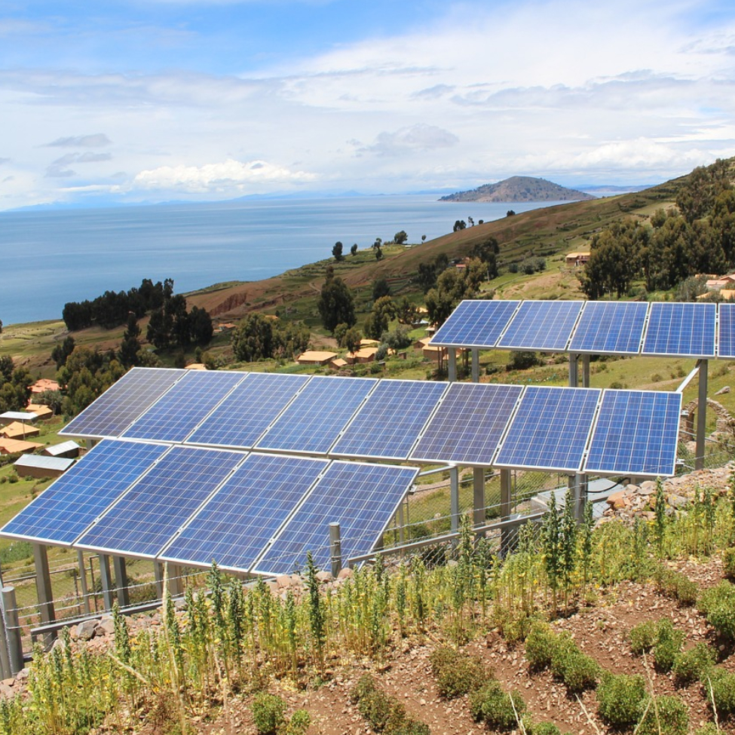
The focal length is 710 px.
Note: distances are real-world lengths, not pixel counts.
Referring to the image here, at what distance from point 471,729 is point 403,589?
2.24m

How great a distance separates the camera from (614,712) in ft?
23.6

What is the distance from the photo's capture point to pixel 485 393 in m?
17.2

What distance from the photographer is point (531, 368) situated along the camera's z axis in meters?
55.2

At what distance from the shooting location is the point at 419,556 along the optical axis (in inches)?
464

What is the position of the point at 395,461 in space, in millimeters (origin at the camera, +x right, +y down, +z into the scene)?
(634, 2143, 16125)

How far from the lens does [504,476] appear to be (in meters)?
16.5

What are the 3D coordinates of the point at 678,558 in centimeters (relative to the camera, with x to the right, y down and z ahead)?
(457, 281, 1040)

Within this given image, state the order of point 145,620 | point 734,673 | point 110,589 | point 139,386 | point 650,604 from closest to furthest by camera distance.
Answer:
point 734,673 < point 650,604 < point 145,620 < point 110,589 < point 139,386

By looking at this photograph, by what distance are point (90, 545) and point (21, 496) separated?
37.2 m

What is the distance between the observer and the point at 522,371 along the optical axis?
5422cm

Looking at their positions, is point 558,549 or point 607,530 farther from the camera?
point 607,530

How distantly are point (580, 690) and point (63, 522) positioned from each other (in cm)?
1077

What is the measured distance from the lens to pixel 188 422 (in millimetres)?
18375

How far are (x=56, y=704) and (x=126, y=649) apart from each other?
93 cm

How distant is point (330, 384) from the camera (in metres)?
19.0

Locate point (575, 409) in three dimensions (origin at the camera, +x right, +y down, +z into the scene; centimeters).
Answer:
(467, 95, 1591)

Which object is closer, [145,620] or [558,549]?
[558,549]

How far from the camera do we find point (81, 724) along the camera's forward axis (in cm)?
832

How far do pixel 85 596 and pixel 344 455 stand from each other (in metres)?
5.97

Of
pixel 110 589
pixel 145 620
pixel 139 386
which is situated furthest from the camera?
pixel 139 386

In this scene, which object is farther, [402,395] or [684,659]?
[402,395]

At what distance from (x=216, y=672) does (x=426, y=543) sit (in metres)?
4.93
